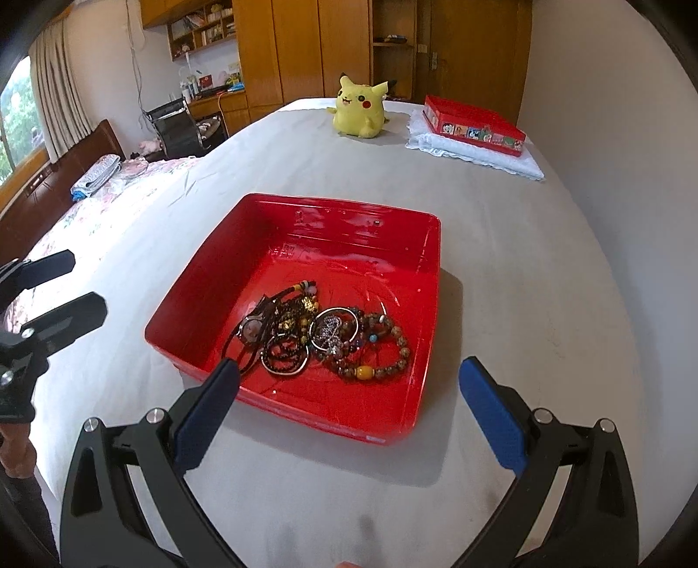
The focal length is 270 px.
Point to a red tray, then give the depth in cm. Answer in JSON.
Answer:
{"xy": [340, 205], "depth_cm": 30.5}

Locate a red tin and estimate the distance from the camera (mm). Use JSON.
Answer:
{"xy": [473, 124], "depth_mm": 506}

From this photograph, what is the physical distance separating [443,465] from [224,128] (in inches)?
109.75

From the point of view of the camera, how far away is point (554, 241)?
0.357 m

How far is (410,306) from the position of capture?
0.287m

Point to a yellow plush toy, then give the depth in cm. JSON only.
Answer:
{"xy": [359, 107], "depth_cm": 51.3}

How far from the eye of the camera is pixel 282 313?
0.275 meters

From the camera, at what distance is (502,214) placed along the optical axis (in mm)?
396

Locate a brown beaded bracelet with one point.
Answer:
(384, 361)

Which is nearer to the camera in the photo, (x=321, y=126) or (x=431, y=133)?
(x=431, y=133)

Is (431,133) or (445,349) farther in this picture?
(431,133)

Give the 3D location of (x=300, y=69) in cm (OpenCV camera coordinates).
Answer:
(-39.0, -168.6, 155.0)

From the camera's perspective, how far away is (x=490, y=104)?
5.999ft

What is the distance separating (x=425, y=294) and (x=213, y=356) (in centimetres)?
24.4

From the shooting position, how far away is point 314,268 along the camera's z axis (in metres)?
0.328

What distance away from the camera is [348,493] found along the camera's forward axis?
6.77 inches

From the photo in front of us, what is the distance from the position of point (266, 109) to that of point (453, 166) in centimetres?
210.5

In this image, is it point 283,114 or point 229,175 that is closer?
point 229,175

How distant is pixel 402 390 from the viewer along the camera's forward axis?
0.230m

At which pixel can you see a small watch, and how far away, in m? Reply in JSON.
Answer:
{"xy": [252, 329], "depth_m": 0.256}

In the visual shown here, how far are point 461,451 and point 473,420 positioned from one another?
0.104 feet

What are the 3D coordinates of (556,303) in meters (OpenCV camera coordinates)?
(0.276, 0.022, 0.280)
